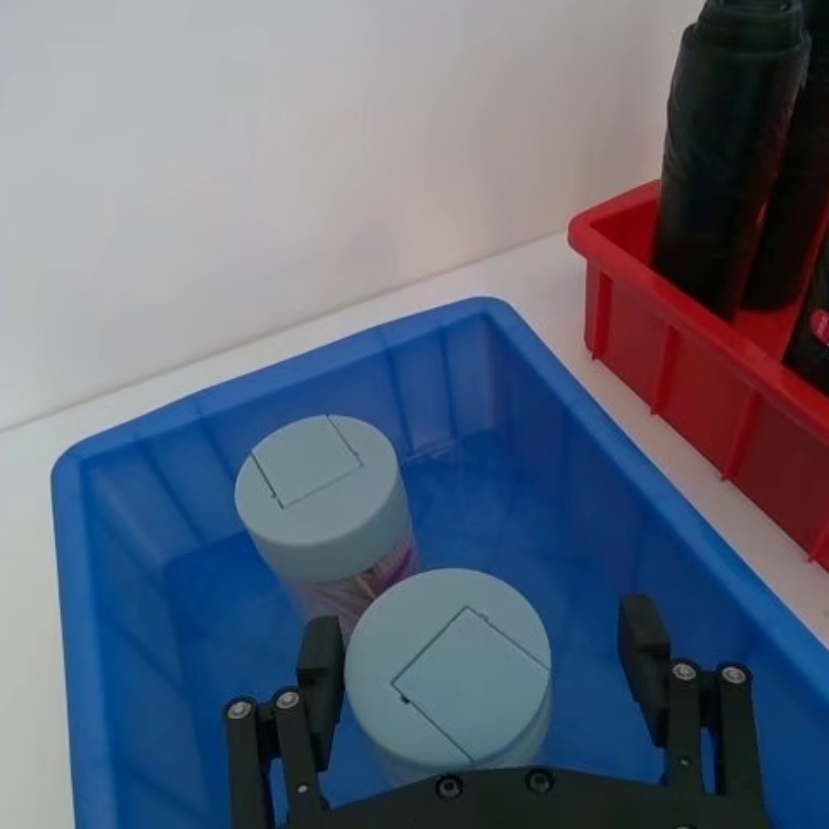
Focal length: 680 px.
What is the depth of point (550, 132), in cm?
38.6
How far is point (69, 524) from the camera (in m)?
0.202
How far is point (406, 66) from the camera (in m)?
0.326
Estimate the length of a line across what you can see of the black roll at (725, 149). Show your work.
Actual span ≈ 4.0 cm
Edge pixels: (668, 136), (777, 162)
Span in pixels = √((777 - 668)² + (162 - 136)²) = 112 px
